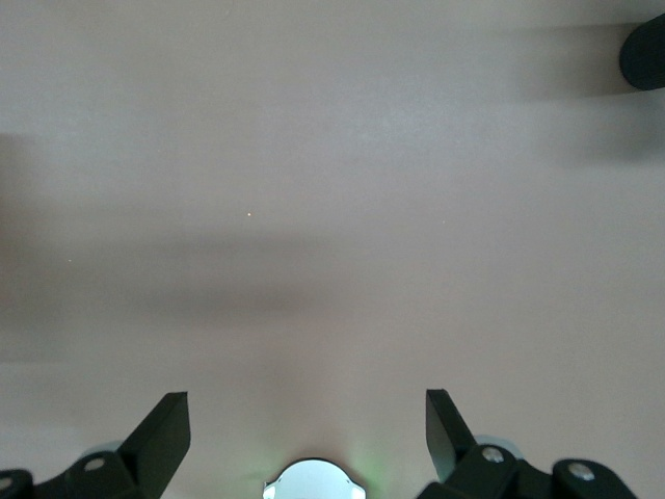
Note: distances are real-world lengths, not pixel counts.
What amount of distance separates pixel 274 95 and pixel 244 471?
0.672 metres

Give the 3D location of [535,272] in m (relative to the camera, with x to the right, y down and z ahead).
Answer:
(0.330, 0.036, 0.658)

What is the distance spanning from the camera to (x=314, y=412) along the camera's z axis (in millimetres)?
721

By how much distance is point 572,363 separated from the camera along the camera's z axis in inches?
27.07

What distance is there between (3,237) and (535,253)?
0.885 meters

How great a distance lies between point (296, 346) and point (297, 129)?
36.2 cm

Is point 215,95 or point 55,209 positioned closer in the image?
point 215,95

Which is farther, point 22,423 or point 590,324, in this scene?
point 22,423

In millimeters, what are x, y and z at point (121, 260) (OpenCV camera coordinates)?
(-361, 16, 674)

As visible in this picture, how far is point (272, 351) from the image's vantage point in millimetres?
699

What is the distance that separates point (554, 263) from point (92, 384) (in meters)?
0.831

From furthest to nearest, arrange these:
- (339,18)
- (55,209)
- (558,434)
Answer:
(558,434) → (55,209) → (339,18)

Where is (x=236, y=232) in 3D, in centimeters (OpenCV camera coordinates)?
(-16.2, -3.1, 65.8)

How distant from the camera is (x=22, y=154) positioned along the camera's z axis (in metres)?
0.642

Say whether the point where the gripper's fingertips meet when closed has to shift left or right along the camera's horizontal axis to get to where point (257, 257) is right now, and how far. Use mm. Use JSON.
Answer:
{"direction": "left", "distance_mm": 118}

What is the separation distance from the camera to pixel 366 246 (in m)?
0.657

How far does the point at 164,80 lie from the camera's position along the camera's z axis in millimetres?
613

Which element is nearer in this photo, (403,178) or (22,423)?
(403,178)

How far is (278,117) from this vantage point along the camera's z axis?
2.036ft

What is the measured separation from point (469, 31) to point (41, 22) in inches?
25.23

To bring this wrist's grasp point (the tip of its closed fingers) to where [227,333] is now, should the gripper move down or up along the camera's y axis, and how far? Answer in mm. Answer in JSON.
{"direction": "down", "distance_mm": 82}

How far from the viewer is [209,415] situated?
72.8 cm

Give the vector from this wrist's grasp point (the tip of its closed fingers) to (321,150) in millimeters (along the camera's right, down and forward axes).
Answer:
(-10, -217, 465)

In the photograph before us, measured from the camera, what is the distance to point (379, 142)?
624 millimetres

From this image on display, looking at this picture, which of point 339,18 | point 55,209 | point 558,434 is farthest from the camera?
point 558,434

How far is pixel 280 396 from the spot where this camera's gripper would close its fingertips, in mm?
594

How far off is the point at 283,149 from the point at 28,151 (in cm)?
41.2
